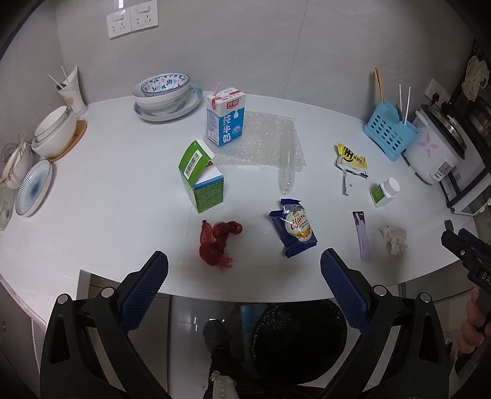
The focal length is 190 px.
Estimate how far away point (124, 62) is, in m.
0.379
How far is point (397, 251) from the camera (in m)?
0.285
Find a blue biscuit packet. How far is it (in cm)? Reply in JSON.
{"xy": [290, 222], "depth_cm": 27.1}
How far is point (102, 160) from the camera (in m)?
0.350
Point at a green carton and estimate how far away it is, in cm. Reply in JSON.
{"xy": [202, 178], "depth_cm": 25.3}
